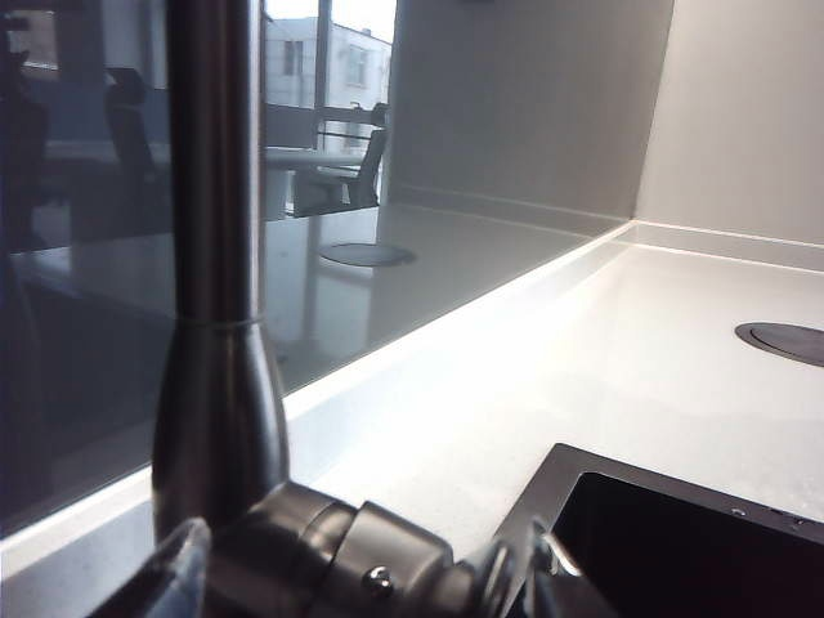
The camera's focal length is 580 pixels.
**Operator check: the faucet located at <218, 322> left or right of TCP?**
With respect to the fingers, the faucet located at <218, 322> is located on the left.

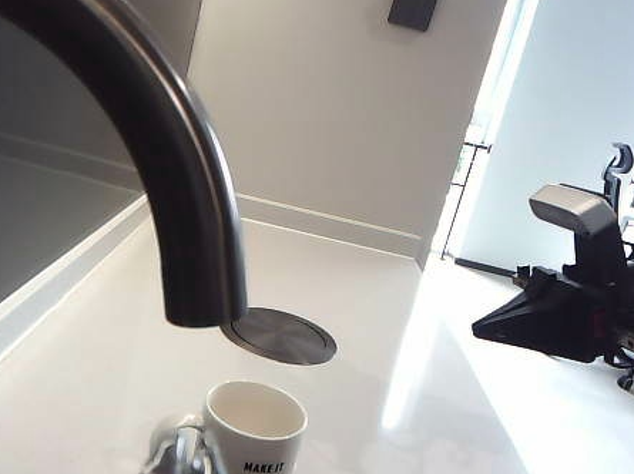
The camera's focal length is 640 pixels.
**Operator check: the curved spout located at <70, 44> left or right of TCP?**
With respect to the fingers, the curved spout located at <70, 44> is located on the left.

